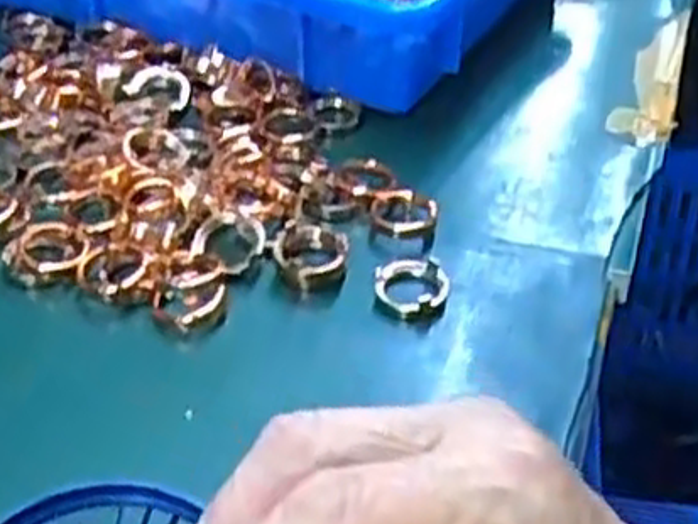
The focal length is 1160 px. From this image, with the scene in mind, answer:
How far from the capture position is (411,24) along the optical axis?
0.505 m

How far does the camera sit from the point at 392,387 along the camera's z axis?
412mm

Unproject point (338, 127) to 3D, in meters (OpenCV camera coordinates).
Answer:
(-0.005, -0.061, 0.524)

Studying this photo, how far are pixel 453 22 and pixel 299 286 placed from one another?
0.523ft

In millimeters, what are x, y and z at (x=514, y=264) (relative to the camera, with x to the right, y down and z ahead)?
(66, 1, 457)

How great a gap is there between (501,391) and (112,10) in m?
0.291

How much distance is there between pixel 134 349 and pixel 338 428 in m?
0.194

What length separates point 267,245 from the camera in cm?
45.5

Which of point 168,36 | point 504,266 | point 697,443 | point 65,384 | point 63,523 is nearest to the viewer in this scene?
point 63,523

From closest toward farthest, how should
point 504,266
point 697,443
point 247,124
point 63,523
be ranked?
point 63,523 → point 504,266 → point 247,124 → point 697,443

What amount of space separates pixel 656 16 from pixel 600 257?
9.08 inches

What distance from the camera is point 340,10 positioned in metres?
0.504

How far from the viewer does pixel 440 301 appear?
1.422 feet

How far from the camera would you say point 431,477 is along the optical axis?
0.769ft

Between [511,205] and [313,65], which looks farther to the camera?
[313,65]

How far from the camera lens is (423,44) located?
517 mm

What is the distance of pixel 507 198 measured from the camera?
0.490 metres

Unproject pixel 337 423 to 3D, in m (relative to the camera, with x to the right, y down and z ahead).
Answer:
(-0.002, 0.034, 0.248)

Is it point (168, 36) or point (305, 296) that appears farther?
point (168, 36)

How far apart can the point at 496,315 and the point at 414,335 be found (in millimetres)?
33

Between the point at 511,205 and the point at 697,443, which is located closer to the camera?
the point at 511,205

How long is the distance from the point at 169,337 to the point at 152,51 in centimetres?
18.4

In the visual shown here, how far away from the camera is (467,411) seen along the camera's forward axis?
255 millimetres
